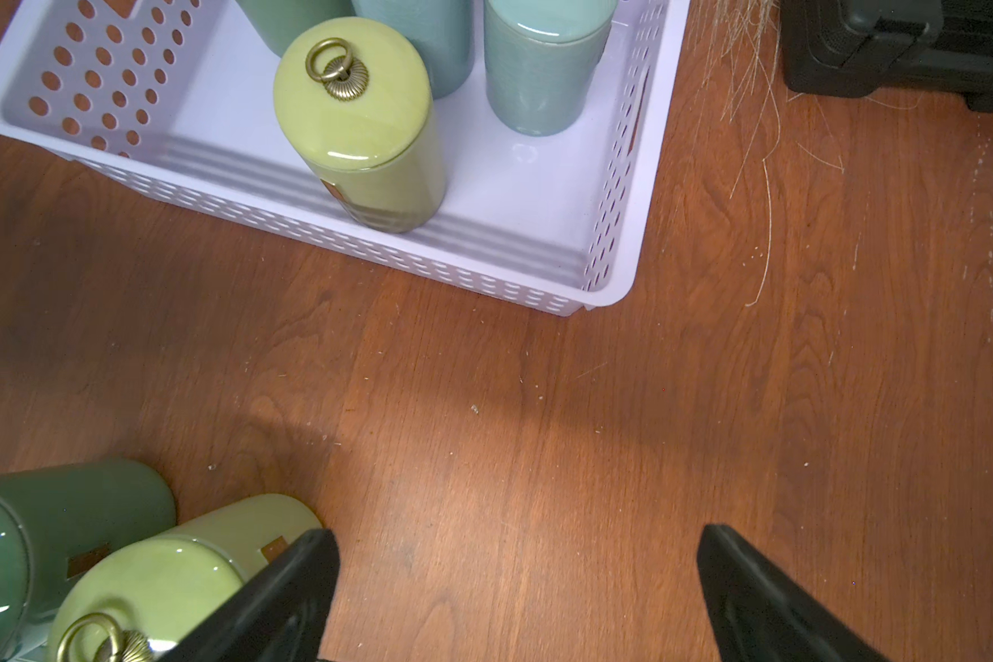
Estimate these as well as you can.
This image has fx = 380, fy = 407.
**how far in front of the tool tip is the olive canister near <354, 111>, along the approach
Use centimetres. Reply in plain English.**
To be level with the olive canister near <354, 111>, the gripper must still advance 14.8cm.

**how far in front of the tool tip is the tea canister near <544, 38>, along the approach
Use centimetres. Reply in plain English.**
To be level with the tea canister near <544, 38>, the gripper must still advance 19.5cm.

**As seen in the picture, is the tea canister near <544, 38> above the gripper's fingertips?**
Yes.

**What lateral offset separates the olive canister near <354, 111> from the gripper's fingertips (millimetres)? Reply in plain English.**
Centering the tool tip on the olive canister near <354, 111> calls for a sideways translation of 82mm left.

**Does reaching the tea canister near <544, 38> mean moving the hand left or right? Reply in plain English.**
Measured against the claw, the tea canister near <544, 38> lies right.

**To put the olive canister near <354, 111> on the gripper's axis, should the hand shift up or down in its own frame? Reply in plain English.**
For pointing at the olive canister near <354, 111>, the required vertical shift in the end effector's frame is up.

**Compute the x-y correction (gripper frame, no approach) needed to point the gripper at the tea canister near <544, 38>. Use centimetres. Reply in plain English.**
The in-plane displacement from the gripper axis to the tea canister near <544, 38> amounts to 1.1cm right and 13.0cm up.

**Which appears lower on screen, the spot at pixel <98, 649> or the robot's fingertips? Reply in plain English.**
The spot at pixel <98, 649> is lower in the image.

